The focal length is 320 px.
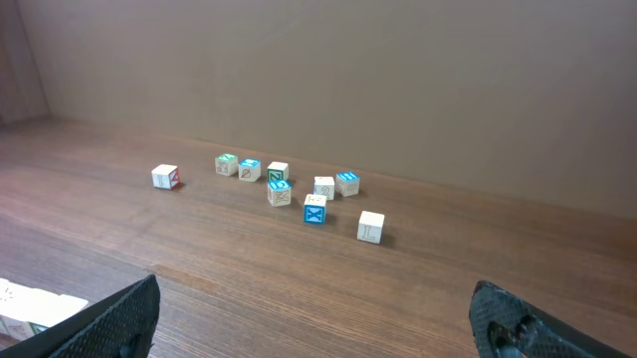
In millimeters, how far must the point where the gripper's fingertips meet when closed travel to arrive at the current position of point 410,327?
257

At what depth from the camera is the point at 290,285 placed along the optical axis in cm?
35.1

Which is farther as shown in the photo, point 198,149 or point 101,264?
point 198,149

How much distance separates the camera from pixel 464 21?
0.491 meters

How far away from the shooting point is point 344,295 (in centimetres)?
34.2

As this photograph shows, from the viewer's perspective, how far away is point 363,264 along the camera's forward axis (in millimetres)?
390

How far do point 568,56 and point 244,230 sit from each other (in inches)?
20.80

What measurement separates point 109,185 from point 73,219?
0.342 feet

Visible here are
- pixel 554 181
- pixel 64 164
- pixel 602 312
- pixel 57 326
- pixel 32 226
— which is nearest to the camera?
pixel 57 326

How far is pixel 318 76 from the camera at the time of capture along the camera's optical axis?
601mm

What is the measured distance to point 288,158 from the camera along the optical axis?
68.1 centimetres

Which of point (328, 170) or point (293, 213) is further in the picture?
point (328, 170)

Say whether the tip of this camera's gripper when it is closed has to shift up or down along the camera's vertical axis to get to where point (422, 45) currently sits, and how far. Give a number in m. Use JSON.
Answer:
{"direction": "up", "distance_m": 0.251}

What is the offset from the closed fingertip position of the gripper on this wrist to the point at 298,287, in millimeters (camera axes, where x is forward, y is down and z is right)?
(254, 84, -19)

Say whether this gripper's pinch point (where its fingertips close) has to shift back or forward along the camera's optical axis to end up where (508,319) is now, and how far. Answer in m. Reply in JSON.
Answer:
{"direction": "back", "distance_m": 0.018}

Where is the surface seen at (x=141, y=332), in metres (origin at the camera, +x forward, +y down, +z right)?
(0.085, 0.041, -0.046)

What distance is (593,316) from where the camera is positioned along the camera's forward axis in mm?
333

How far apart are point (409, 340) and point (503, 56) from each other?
0.439 metres

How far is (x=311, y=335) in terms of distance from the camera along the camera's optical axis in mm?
295

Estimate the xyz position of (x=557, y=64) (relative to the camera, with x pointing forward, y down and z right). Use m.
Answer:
(0.473, -0.169, 0.359)

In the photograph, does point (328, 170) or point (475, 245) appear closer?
point (475, 245)

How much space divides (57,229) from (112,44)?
1.631 feet

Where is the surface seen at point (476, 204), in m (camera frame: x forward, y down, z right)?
(0.540, 0.044, 0.270)

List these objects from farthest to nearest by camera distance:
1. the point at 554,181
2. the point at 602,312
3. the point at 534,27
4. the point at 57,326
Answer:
the point at 554,181 → the point at 534,27 → the point at 602,312 → the point at 57,326

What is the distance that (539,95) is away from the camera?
496mm

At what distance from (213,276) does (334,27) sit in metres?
0.446

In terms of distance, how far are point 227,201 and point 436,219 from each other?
0.324m
